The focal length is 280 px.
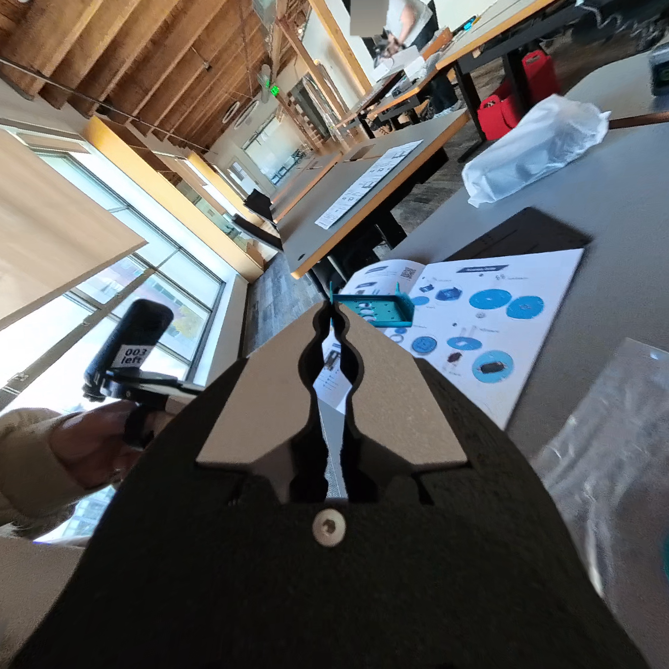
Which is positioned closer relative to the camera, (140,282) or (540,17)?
(540,17)

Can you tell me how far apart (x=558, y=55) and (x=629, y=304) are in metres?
3.709

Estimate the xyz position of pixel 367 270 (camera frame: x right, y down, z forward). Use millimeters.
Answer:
(68, -132, 578)

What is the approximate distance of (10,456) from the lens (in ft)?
0.858

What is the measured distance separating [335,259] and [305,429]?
141.0cm

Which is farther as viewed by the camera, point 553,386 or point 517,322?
point 517,322

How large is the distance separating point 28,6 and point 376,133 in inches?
155.92

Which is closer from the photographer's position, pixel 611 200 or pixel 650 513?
pixel 650 513

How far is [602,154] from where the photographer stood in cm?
37.8

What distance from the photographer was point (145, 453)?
2.64 inches

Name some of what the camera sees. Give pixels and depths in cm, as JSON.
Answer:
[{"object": "desk", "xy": [615, 181], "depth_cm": 33.8}, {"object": "blue perforated bracket", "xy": [376, 310], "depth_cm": 15.3}, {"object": "open instruction booklet", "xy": [481, 325], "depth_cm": 33.5}]

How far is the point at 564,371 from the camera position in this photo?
0.249 m

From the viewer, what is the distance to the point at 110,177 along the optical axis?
12.359 ft

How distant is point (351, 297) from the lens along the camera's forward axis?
16.4 centimetres

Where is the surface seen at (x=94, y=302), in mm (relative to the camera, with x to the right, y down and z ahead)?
(-1964, -259, 2301)

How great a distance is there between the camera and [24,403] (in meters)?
1.507

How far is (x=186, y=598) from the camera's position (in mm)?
42

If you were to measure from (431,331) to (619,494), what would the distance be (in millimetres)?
231
